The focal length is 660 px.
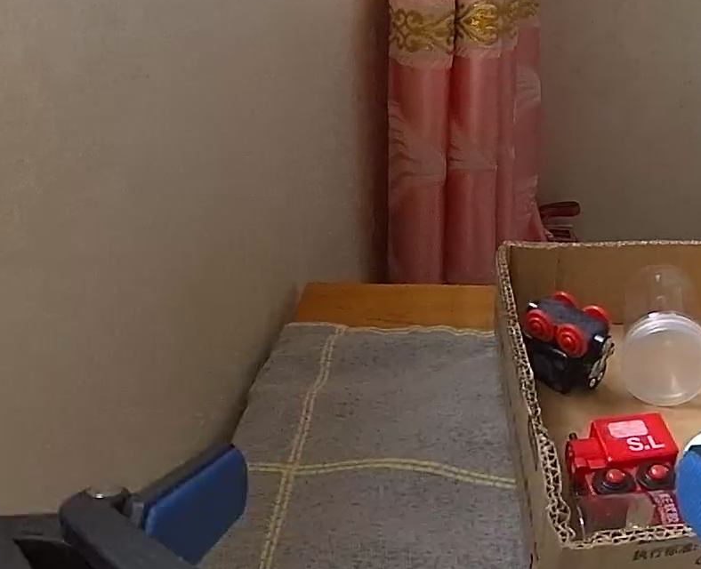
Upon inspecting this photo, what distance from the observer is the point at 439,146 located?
74.2 centimetres

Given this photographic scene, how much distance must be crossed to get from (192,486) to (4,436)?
120 mm

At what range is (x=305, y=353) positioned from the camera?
44.6 centimetres

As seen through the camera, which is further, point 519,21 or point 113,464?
point 519,21

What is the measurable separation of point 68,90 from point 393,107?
564mm

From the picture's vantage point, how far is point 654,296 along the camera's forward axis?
397 millimetres

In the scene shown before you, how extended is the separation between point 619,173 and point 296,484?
1255 mm

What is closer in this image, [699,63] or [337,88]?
[337,88]

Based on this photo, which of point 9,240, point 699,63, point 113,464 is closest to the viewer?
point 9,240

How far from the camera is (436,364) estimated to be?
41.9 cm

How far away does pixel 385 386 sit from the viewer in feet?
1.323

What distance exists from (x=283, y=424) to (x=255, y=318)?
3.58 inches

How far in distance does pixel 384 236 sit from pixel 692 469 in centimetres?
78.1

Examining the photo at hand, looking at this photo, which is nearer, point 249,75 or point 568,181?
point 249,75

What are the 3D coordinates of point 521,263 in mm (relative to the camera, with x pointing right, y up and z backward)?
(109, 14, -415)

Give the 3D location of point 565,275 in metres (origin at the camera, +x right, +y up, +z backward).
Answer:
(0.139, 0.006, -0.416)

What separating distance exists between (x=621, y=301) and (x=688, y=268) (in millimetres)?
53

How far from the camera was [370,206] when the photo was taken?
800 mm

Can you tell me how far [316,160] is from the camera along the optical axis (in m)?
0.573

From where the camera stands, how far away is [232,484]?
0.431 ft

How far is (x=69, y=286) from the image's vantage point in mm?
239

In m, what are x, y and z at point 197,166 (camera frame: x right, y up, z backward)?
(-0.083, 0.062, -0.347)

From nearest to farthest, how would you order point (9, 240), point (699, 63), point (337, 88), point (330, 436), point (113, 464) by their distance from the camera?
point (9, 240) < point (113, 464) < point (330, 436) < point (337, 88) < point (699, 63)
